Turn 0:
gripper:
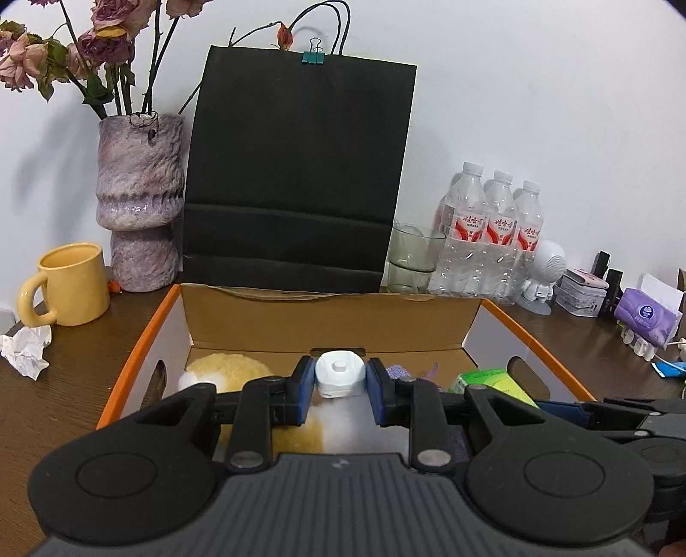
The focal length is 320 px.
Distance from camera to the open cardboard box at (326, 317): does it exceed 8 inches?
yes
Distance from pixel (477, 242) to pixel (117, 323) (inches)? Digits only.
20.5
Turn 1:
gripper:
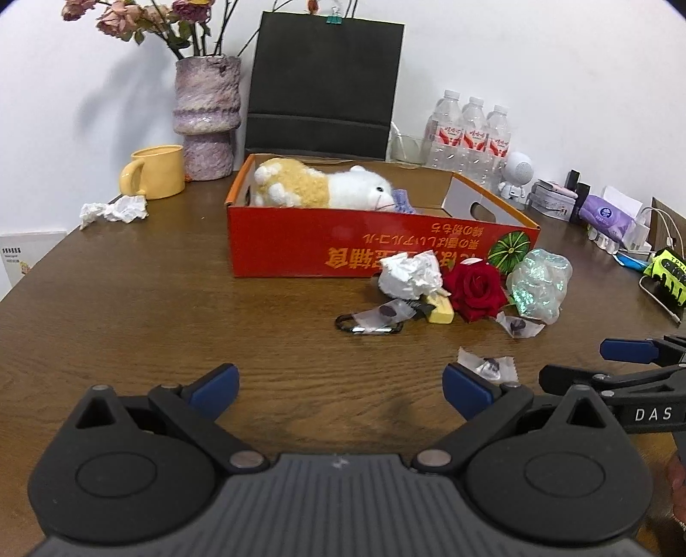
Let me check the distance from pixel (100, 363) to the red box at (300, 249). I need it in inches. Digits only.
7.5
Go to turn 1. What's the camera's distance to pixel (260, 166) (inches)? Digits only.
11.3
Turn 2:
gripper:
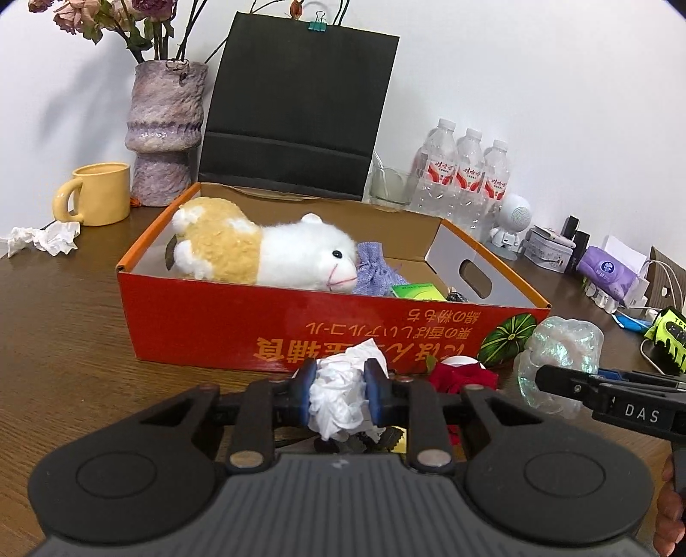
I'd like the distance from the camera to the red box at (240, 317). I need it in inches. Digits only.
7.0
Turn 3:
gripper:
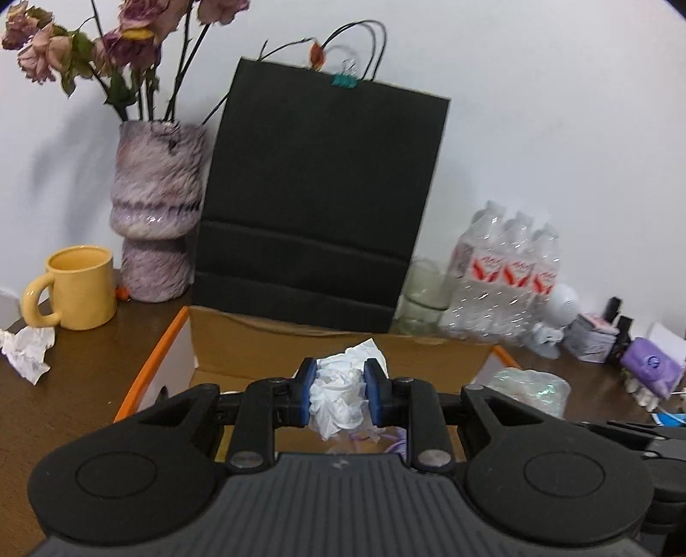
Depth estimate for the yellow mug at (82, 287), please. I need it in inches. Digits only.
10.6
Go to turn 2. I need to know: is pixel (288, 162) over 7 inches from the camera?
yes
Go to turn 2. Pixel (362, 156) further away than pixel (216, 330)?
yes
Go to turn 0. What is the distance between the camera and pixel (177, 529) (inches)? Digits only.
1.4
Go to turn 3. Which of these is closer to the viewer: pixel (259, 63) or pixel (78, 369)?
pixel (78, 369)
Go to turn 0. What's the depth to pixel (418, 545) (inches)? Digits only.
1.4
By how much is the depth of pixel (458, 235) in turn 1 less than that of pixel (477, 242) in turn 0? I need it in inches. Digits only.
7.1
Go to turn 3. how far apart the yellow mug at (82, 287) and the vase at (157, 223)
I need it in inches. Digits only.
4.8
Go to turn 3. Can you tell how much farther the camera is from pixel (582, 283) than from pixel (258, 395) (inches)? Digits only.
17.5
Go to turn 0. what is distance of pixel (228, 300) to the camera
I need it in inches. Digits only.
11.2
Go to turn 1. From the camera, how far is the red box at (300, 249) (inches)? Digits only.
10.8
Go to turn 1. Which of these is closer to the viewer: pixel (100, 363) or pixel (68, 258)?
pixel (100, 363)
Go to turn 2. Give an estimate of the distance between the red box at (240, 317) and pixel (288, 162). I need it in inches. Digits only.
13.1
